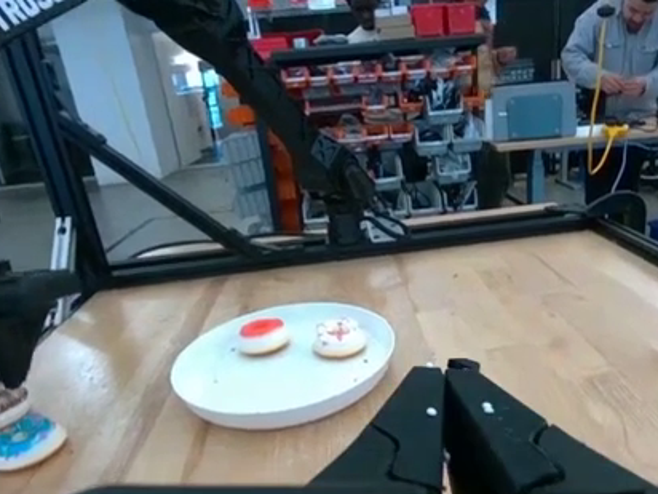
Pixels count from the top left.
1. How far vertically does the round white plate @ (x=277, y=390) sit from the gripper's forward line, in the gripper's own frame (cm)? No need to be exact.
Down by 18cm
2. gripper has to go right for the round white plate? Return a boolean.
False
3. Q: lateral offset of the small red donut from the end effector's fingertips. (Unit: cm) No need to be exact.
Left by 14cm
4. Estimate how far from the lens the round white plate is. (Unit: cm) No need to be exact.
Approx. 43cm
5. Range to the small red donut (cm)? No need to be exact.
Approx. 50cm
